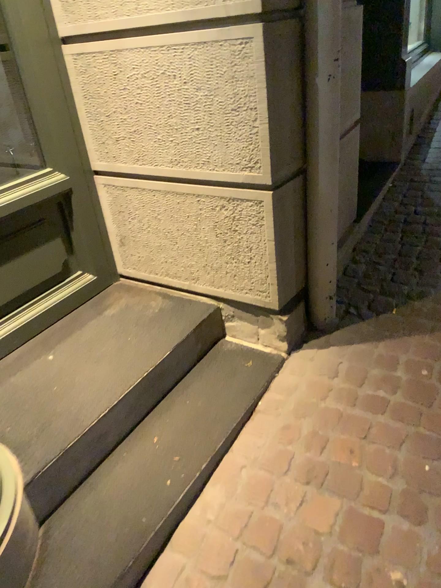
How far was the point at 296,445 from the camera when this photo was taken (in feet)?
5.01

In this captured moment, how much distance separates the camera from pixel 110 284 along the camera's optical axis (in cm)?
216

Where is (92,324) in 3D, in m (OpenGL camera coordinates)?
(-0.51, -0.14, -1.92)

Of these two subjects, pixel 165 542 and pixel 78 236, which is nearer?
pixel 165 542

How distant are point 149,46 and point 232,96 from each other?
13.2 inches

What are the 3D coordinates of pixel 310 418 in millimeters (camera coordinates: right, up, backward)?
(301, -434, -1610)

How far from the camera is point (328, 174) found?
1642 millimetres

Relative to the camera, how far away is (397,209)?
2727 mm

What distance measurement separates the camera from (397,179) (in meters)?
3.05

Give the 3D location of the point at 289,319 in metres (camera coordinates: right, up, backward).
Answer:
(0.27, -0.12, -1.87)

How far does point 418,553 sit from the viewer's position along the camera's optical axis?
1.21 meters

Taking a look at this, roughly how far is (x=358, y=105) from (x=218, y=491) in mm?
2431

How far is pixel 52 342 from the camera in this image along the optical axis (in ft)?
6.00

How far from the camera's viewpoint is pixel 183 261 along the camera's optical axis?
194cm

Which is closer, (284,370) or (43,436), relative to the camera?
(43,436)

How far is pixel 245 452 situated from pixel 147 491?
331mm

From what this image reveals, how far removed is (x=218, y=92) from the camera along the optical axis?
4.92 ft

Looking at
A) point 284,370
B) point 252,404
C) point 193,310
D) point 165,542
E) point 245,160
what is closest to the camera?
point 165,542

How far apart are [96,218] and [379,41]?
2.11 m

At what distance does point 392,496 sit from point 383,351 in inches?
23.3

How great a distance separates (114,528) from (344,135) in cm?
141

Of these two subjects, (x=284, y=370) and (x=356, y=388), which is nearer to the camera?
(x=356, y=388)

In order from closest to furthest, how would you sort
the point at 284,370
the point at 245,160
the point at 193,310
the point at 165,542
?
1. the point at 165,542
2. the point at 245,160
3. the point at 284,370
4. the point at 193,310
